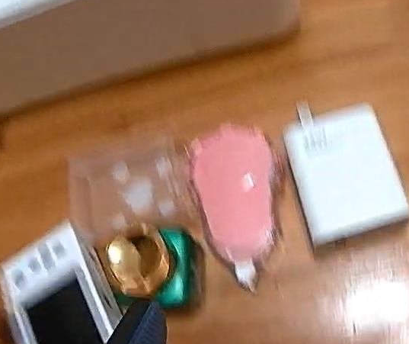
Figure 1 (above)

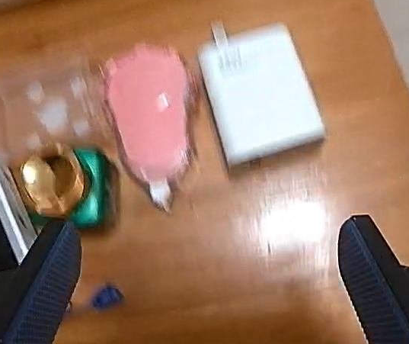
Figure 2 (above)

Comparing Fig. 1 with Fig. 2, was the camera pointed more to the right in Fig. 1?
no
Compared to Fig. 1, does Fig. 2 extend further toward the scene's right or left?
right
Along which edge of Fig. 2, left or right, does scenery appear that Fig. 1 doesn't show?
right
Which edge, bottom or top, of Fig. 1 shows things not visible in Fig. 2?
top
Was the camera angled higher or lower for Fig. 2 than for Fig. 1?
lower
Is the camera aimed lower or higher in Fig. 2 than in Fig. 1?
lower
